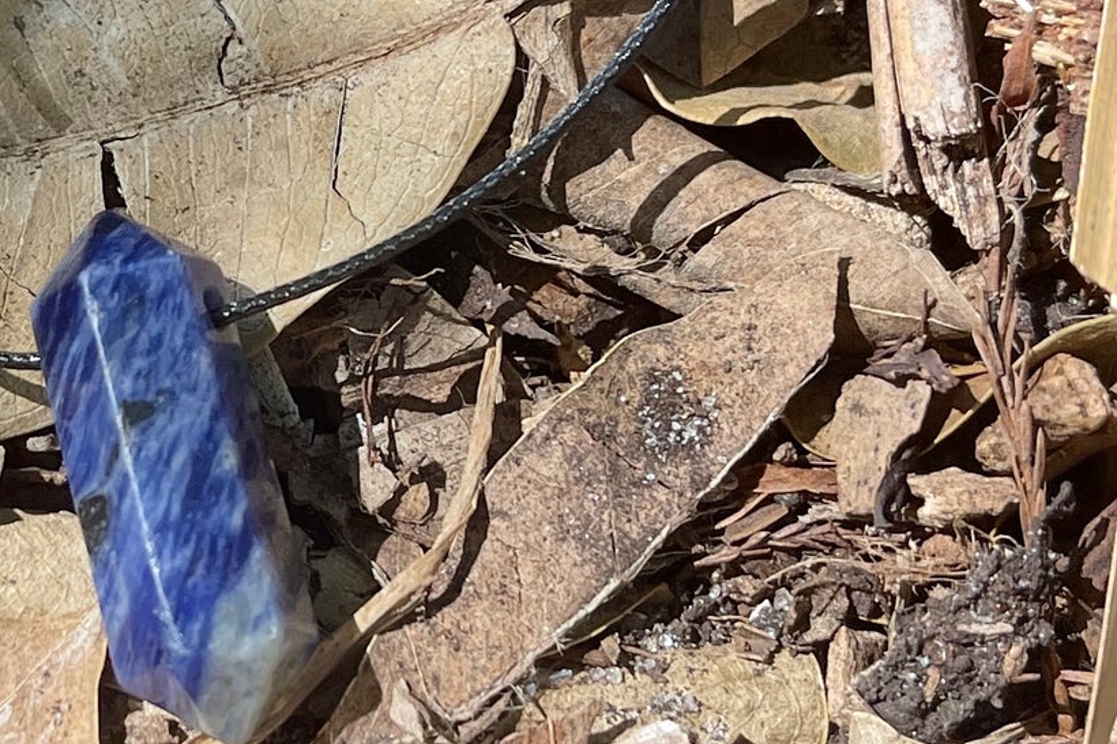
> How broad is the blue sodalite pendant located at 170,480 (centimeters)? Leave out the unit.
1.3
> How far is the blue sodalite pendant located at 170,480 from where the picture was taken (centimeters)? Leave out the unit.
16.3
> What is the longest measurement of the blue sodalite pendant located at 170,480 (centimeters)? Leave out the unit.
3.7
